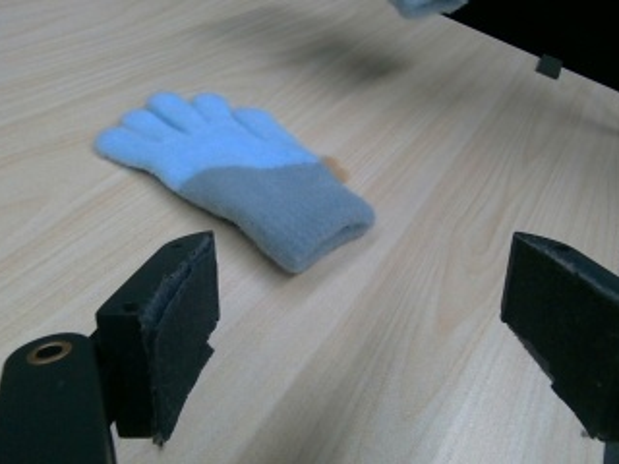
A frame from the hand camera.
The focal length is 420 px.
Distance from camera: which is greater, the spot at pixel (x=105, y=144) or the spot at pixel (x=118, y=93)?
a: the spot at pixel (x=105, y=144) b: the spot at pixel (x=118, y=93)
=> b
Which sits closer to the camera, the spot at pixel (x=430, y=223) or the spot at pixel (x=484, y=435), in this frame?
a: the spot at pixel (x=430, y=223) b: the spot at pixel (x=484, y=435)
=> b
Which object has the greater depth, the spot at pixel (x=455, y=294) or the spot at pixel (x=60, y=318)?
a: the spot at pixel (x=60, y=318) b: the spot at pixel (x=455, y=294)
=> b
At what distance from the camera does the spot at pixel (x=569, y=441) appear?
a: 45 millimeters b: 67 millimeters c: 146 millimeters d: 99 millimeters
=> c
